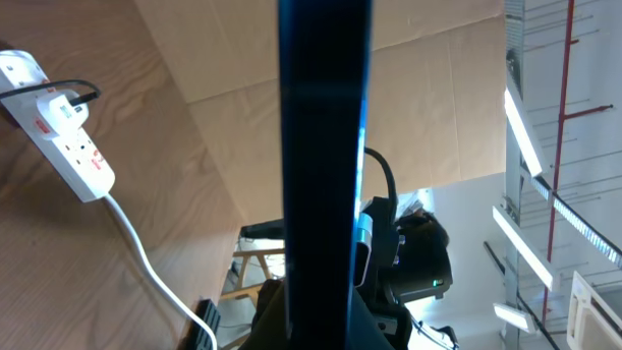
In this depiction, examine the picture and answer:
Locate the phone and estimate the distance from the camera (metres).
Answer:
(322, 147), 0.049 metres

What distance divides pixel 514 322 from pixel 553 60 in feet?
10.441

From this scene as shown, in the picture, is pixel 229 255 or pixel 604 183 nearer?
pixel 229 255

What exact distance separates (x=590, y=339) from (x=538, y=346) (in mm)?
1765

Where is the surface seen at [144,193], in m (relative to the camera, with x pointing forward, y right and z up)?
(0.614, -0.307, -0.035)

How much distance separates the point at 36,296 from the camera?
0.383m

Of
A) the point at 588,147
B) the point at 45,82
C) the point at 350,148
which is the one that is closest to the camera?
the point at 350,148

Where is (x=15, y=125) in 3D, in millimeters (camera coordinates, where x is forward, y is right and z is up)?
(410, -361, 60)

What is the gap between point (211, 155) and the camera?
3.068 feet

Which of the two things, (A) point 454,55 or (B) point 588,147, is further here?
(B) point 588,147

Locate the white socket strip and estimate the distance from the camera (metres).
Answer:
(62, 127), 0.406 metres

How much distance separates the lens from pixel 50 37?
496mm

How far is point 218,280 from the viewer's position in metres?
0.800

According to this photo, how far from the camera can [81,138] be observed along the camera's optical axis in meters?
0.471

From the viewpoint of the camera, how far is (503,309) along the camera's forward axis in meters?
4.265

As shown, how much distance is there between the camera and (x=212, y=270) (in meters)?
0.785

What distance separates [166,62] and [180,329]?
601mm

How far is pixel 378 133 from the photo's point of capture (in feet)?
2.820

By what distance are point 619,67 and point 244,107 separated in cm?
365.4
